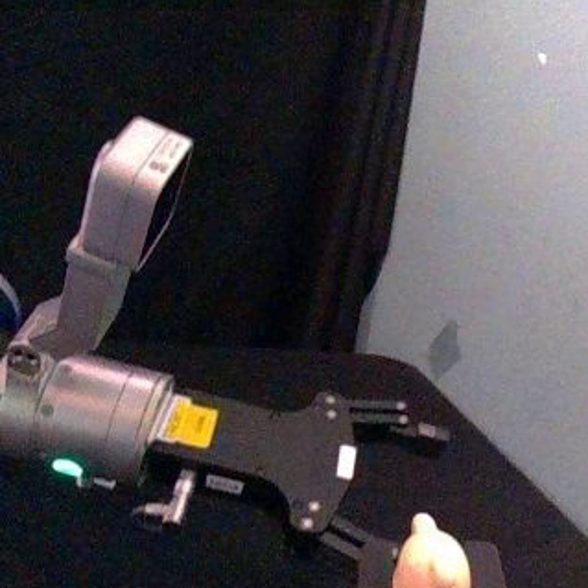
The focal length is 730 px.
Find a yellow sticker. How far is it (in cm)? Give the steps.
Pixel: (190, 424)
Edges: (170, 417), (214, 431)
Apparent span = sqrt((214 - 170)^2 + (431 - 417)^2) = 46 px
True span: about 2.2 cm
Depth = focal length * true span / apparent span = 730 * 2.2 / 46 = 34.9 cm
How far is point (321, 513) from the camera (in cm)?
33.2
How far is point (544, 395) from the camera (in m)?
0.668
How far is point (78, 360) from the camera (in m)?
0.339
